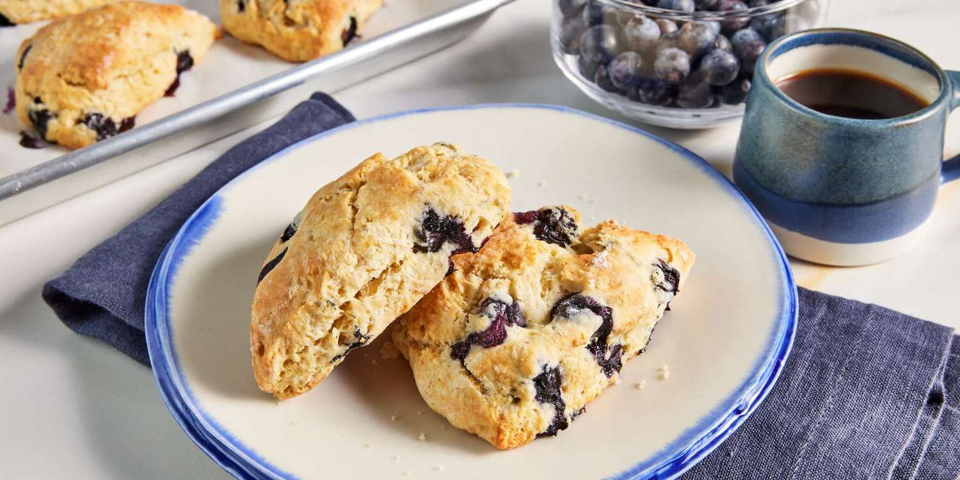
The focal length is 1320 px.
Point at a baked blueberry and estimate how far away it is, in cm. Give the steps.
Pixel: (495, 328)
Endpoints: (454, 359), (516, 303)
Size in the image = sqrt((516 - 454)^2 + (359 - 303)^2) = 84 px
Physical size: about 2.7 cm
Depth = focal length * physical size / size in the image = 1320 * 2.7 / 84 = 42.4 cm
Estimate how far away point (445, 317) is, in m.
0.430
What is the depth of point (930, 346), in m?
0.471
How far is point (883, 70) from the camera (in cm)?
51.2
